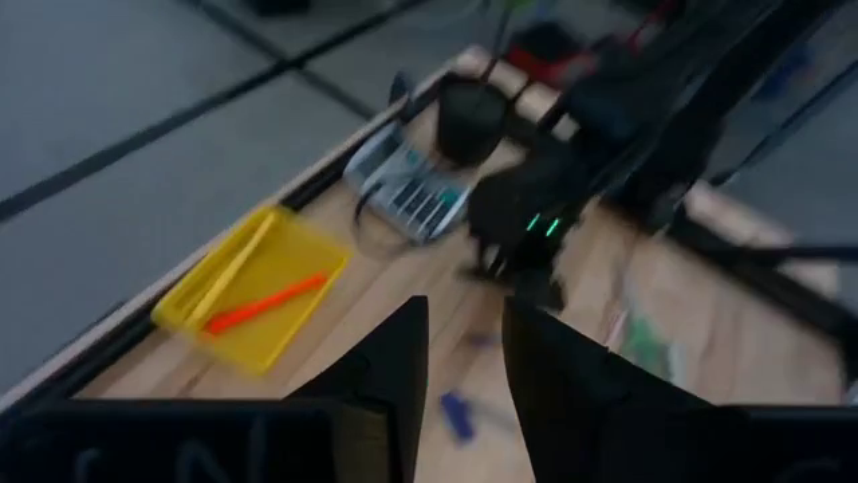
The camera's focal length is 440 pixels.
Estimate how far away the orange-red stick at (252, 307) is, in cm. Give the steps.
True size ≈ 12.3 cm
Edge pixels: (207, 329), (322, 275)
Size in the image = sqrt((322 - 207)^2 + (329 - 275)^2) = 127 px
Distance = focal length * true size / size in the image = 440 * 12.3 / 127 = 42.6 cm
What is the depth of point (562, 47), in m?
2.16
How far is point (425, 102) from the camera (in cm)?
70.7
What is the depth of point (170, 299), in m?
0.38
